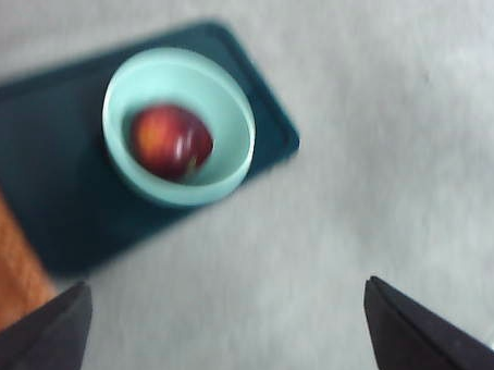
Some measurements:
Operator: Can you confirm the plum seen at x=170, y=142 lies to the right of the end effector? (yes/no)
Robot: no
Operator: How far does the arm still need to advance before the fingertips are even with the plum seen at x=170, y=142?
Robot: Looks like 10.2 inches.
